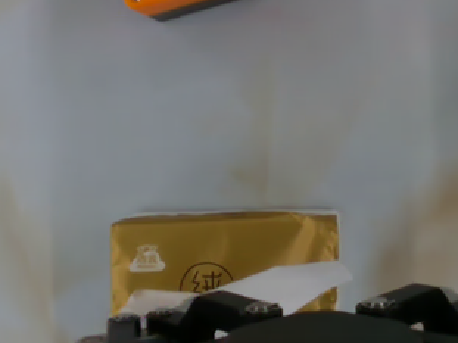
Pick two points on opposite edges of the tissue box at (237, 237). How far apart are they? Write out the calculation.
Real span ≈ 13.7 cm
Edges: (112, 267), (336, 215)
Apparent span = sqrt((336 - 112)^2 + (267 - 215)^2) = 230 px
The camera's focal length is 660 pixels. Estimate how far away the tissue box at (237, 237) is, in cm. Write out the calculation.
Distance from the camera = focal length * real span / apparent span = 660 * 13.7 / 230 = 39.3 cm
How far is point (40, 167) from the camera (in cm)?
44.6
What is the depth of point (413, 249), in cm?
45.1
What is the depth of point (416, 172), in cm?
45.0
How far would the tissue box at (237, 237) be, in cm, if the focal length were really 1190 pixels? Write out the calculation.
Distance from the camera = focal length * real span / apparent span = 1190 * 13.7 / 230 = 70.9 cm
